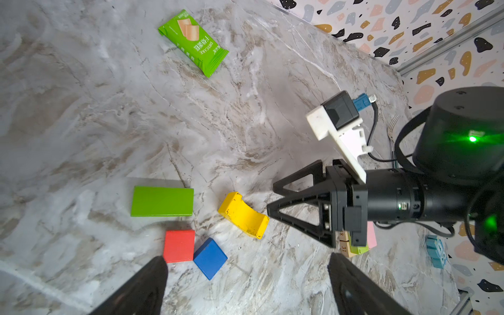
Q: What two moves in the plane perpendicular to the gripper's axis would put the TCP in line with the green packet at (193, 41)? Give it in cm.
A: 7.3 cm left, 12.2 cm up
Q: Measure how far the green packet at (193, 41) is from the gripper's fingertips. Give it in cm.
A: about 27.3 cm
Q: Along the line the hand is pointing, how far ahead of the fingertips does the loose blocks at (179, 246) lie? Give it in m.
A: about 0.074 m
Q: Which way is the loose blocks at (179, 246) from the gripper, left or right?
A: left
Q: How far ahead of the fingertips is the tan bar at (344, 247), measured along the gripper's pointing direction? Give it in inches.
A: about 6.3 in
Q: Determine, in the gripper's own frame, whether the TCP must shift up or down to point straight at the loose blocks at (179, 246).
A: down
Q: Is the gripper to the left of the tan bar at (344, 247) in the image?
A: yes
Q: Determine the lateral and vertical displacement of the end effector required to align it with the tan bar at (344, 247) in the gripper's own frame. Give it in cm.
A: 17.5 cm right, 17.7 cm down
